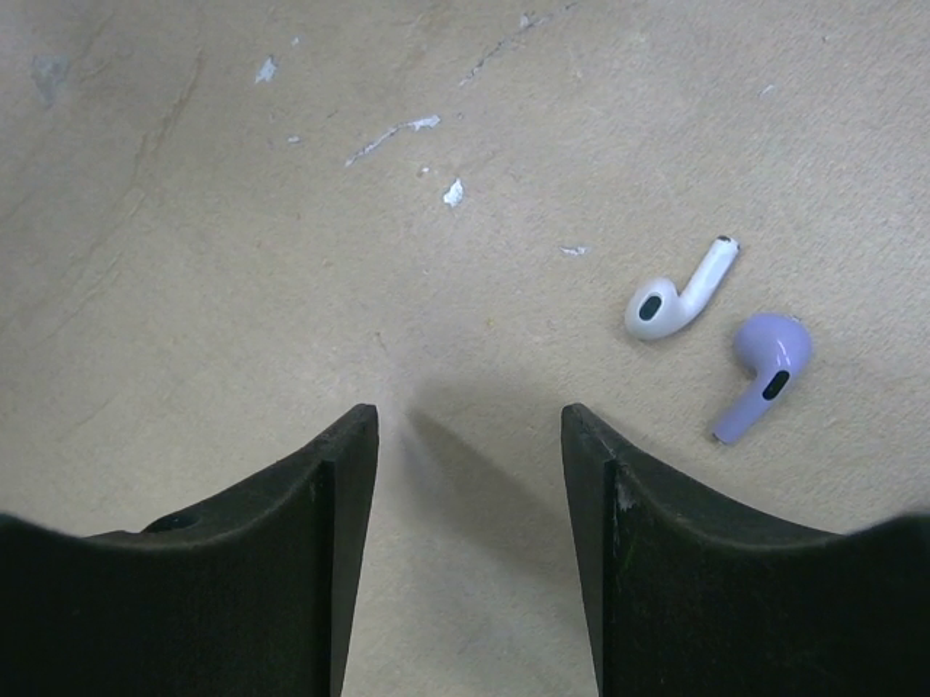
The camera is separated from the white earbud at (657, 311) by 0.142 m.
The lilac earbud at (773, 344) sits 0.075 m from the gripper's fingertips.
In this image, the white earbud at (657, 311) sits on the gripper's right.
